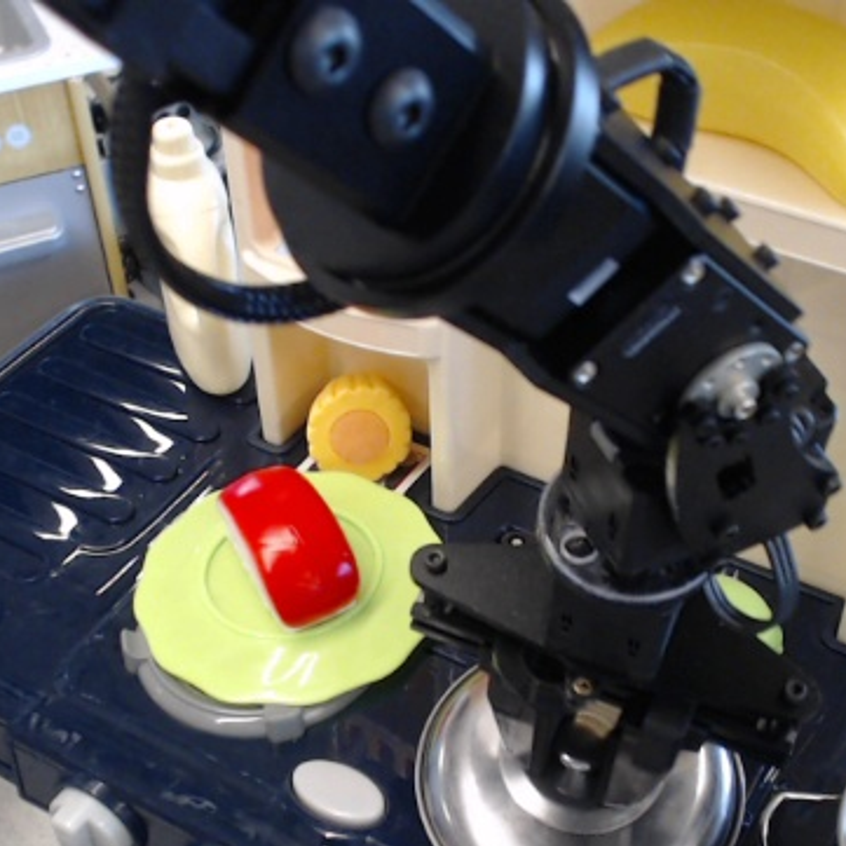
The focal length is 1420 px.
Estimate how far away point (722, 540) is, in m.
0.28
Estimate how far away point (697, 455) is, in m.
0.24
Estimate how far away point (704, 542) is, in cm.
27.4
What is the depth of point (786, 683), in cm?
33.3
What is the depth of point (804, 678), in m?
0.33
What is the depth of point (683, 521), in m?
0.26
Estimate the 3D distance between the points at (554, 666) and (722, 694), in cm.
4.6
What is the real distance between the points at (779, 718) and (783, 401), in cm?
10.7
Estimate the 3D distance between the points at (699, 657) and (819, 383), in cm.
8.2
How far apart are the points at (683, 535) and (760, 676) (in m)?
0.08
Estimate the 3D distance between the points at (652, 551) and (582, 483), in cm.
2.0
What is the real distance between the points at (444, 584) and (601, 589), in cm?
6.2
